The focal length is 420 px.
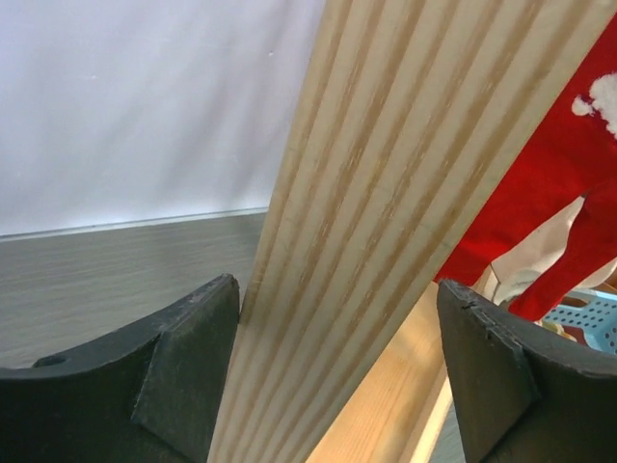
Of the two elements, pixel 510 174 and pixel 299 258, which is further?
pixel 510 174

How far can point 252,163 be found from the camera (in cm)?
60.9

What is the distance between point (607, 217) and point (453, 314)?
0.662 feet

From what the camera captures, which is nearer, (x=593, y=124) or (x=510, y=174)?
(x=593, y=124)

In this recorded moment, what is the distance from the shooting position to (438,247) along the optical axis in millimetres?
97

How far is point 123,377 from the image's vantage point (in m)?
0.073

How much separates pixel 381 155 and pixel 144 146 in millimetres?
478

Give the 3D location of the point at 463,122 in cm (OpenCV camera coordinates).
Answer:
(3.2, -2.3, 8.4)

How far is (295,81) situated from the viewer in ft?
1.812

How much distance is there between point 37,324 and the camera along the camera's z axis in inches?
17.22

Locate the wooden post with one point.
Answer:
(398, 193)

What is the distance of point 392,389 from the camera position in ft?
1.540

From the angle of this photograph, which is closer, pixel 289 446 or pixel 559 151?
pixel 289 446

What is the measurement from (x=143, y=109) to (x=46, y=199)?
15.6 cm

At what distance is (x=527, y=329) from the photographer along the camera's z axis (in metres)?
0.090

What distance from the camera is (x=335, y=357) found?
0.411 ft

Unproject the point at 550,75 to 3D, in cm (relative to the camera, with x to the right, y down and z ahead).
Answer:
(4.5, -2.9, 7.3)
